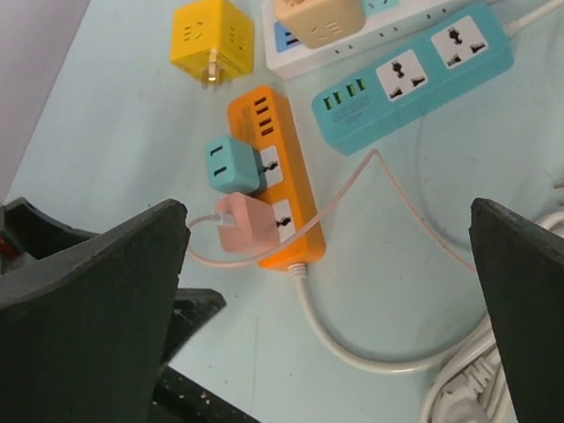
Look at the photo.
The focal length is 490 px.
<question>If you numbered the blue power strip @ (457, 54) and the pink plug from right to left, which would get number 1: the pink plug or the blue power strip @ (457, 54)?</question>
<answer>the blue power strip</answer>
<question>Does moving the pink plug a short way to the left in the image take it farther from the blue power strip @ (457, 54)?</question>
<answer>yes</answer>
